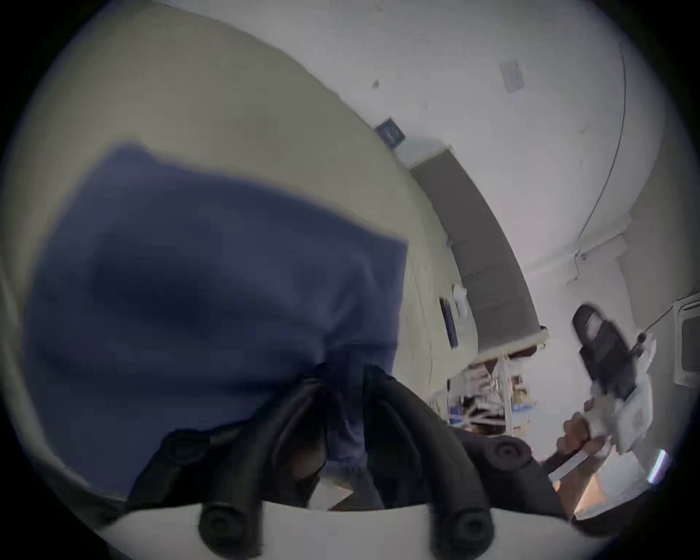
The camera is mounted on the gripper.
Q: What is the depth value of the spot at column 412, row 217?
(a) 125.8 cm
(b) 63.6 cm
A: (b) 63.6 cm
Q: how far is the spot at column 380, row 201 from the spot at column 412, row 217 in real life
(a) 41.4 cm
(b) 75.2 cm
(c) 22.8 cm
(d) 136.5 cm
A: (c) 22.8 cm
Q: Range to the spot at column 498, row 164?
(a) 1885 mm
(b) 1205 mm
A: (b) 1205 mm
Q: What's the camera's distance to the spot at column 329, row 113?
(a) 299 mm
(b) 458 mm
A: (b) 458 mm
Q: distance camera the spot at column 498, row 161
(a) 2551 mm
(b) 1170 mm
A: (b) 1170 mm
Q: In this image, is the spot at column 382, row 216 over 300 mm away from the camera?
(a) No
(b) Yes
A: (b) Yes
